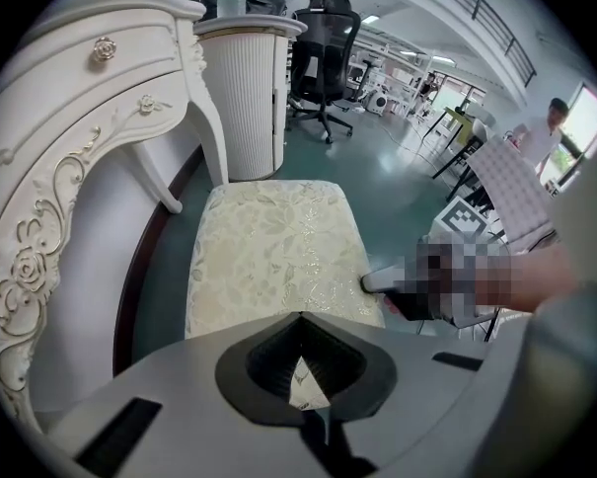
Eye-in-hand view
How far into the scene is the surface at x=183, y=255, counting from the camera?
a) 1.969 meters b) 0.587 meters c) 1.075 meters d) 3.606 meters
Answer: b
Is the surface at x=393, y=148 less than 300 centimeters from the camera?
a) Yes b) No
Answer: a
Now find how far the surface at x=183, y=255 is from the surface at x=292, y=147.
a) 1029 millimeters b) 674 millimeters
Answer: a
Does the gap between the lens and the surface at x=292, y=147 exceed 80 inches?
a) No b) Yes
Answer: a
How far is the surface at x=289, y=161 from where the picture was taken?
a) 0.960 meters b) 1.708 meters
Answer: a
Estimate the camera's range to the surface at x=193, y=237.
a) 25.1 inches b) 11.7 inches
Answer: a
